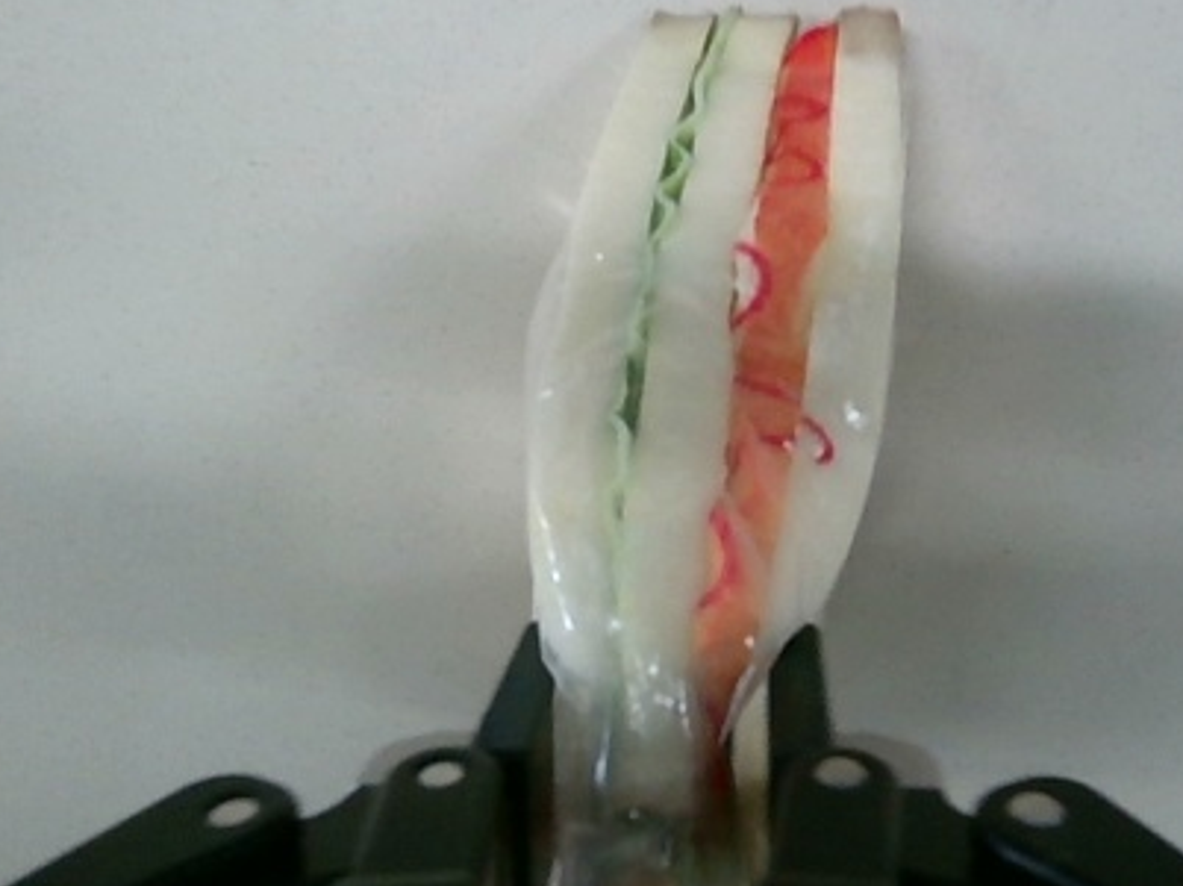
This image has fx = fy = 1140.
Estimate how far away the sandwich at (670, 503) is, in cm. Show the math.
Actual size: about 4.2 cm
Endpoints: (528, 492), (860, 518)
Size in pixels = sqrt((860 - 528)^2 + (518 - 492)^2) = 333 px
Distance from the camera = focal length * actual size / size in pixels = 1140 * 4.2 / 333 = 14.4 cm
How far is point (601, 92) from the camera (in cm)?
21.3
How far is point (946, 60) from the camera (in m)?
0.213
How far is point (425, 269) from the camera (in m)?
0.220
